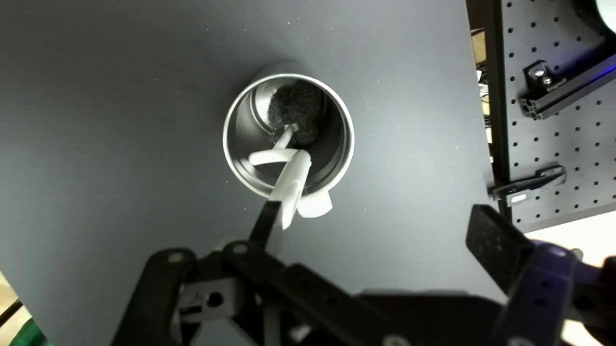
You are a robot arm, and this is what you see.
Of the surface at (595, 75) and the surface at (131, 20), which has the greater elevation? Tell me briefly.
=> The one that's higher is the surface at (595, 75).
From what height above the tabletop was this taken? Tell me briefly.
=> The lens's height over the tabletop is 455 mm.
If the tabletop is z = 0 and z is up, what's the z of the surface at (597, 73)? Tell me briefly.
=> Relative to the tabletop, the height of the surface at (597, 73) is 26 mm.
